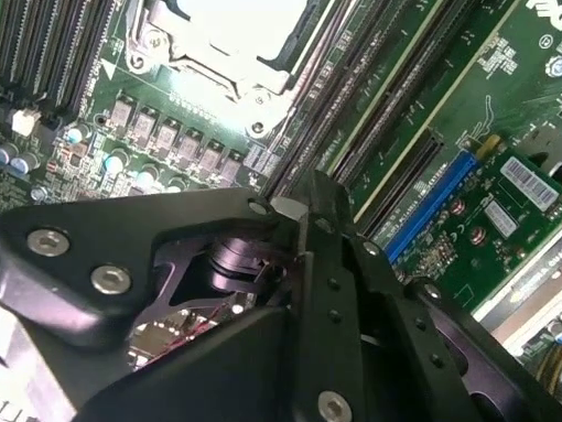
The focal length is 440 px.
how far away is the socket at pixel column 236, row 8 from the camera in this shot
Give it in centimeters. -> That's 16.4 cm.
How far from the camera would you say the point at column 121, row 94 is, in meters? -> The camera is 0.187 m from the point at column 121, row 94.
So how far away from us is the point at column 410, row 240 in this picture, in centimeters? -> The camera is 20.4 cm from the point at column 410, row 240.
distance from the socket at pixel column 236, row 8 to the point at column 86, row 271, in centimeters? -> ~12.7 cm
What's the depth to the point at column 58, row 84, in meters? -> About 0.187 m from the camera.
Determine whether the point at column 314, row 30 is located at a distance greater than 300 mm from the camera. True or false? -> False.
